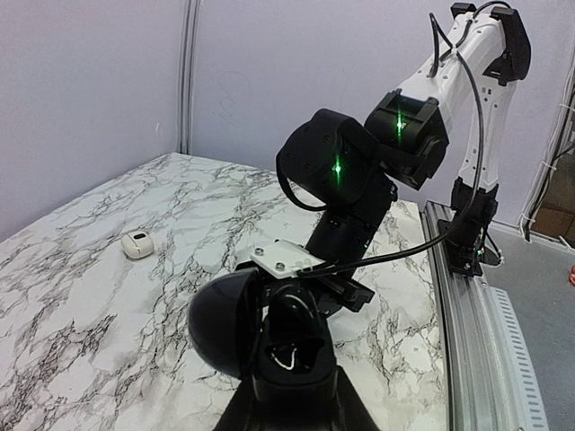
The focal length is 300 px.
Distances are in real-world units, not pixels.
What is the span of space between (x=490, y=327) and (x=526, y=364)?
8.1 centimetres

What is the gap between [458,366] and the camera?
29.6 centimetres

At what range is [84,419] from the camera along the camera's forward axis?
189mm

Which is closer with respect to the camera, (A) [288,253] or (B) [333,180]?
(B) [333,180]

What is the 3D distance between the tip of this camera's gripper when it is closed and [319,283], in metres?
0.174

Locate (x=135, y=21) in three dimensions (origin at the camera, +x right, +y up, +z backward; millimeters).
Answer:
(-369, 466, -537)

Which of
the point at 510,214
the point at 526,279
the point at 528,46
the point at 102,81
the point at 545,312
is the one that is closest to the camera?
the point at 528,46

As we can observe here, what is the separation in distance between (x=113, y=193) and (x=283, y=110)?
46.7 centimetres

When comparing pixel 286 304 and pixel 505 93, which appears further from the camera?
pixel 505 93

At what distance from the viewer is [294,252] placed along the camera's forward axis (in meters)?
0.265

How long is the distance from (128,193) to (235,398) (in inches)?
24.29

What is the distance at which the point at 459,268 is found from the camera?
0.470 m

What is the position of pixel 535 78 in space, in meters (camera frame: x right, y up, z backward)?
(0.584, 0.345, -0.515)

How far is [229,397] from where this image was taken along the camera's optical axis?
0.247 meters

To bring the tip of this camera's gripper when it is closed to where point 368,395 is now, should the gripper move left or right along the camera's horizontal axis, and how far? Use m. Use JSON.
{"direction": "right", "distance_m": 0.075}

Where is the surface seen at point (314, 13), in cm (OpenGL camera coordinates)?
(5.3, 51.1, -62.3)

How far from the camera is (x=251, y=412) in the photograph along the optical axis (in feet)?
0.223

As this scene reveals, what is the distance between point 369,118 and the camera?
0.298 m

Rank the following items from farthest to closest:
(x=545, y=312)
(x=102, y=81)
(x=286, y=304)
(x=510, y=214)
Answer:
(x=510, y=214) → (x=102, y=81) → (x=545, y=312) → (x=286, y=304)

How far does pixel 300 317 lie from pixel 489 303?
0.458 m

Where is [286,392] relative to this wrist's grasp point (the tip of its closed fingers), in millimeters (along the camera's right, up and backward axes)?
(-2, 16, 34)

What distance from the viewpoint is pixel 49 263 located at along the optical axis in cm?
35.3

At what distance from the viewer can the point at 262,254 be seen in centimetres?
24.1

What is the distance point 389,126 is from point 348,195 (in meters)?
0.092

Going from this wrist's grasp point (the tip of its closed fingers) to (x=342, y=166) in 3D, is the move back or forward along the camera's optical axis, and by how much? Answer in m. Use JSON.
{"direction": "forward", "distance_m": 0.134}

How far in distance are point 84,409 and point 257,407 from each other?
0.845 feet

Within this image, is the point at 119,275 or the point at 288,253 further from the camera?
the point at 119,275
